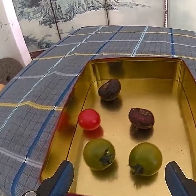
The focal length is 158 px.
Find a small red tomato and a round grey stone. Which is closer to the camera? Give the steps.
Small red tomato: at (89, 119), depth ~ 20.7 cm
Round grey stone: at (1, 73), depth ~ 117.2 cm
Compare the depths: 20.7 < 117.2
Closer: small red tomato
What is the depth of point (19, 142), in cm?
22.1
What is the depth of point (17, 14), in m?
1.086
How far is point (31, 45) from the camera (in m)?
1.381
